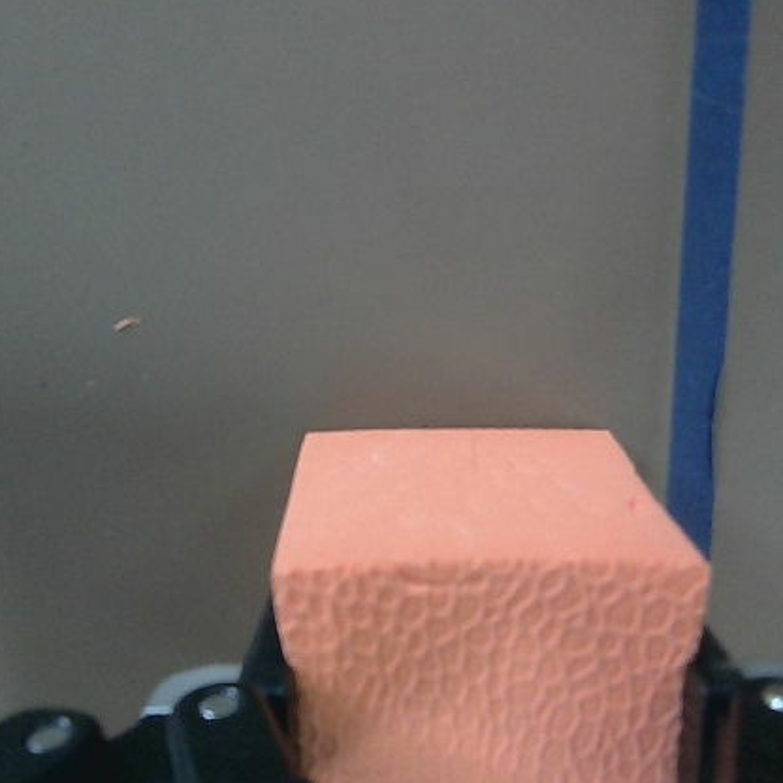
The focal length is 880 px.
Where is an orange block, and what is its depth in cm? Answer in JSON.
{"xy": [490, 591], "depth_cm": 12.1}
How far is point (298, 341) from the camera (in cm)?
16.9
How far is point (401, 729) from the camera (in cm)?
12.6
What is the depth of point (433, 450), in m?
0.162
